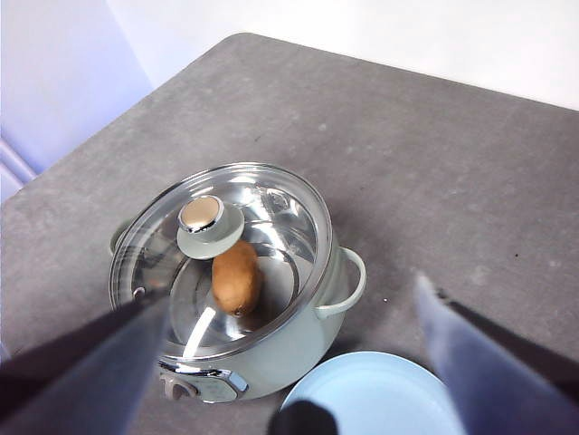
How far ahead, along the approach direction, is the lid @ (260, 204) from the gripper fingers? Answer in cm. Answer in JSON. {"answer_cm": 35.8}
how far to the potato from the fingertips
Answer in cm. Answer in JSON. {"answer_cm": 30.7}
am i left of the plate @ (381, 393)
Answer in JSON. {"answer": true}
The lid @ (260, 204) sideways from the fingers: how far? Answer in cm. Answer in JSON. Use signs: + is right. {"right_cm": -4.4}
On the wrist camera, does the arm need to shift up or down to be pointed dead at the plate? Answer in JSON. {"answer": "down"}
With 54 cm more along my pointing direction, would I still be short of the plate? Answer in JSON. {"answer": false}
